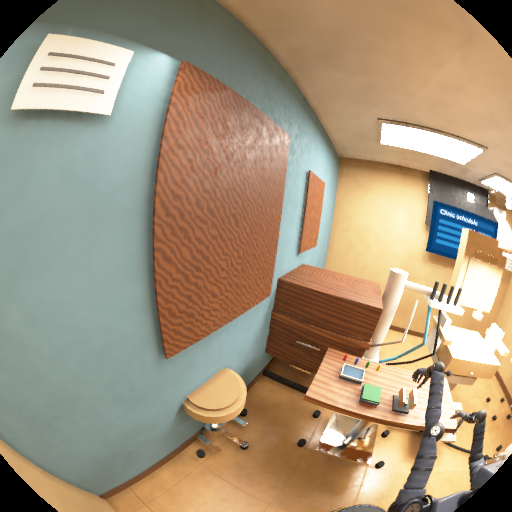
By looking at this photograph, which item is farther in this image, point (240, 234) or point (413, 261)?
point (413, 261)

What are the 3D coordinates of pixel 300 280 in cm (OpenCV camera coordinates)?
(37.3, 20.6, 159.8)

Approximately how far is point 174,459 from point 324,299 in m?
1.764

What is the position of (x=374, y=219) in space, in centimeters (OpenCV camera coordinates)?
(197.0, -60.7, 278.9)

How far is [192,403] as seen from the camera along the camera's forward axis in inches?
33.83

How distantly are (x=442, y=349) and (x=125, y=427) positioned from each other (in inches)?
91.29

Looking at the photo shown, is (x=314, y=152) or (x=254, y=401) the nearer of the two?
(x=254, y=401)

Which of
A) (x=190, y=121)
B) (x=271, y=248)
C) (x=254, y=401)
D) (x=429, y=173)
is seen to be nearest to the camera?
(x=190, y=121)

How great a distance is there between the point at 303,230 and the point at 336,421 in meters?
1.837

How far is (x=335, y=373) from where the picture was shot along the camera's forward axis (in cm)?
103.8

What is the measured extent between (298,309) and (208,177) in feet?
4.057

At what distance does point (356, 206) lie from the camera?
2.921m

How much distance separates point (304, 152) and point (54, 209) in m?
1.743

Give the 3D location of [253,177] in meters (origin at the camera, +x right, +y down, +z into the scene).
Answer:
(-0.013, -0.400, 0.939)

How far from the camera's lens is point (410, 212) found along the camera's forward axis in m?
2.419

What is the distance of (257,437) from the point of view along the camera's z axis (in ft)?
3.701

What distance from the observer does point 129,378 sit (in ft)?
1.851

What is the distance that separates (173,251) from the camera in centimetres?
64.3

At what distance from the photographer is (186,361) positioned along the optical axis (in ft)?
2.793

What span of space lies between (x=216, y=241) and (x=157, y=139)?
1.571ft

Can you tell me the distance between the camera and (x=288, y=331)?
1.598 metres

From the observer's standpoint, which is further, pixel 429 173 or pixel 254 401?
pixel 429 173

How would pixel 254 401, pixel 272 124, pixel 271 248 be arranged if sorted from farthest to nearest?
1. pixel 254 401
2. pixel 271 248
3. pixel 272 124
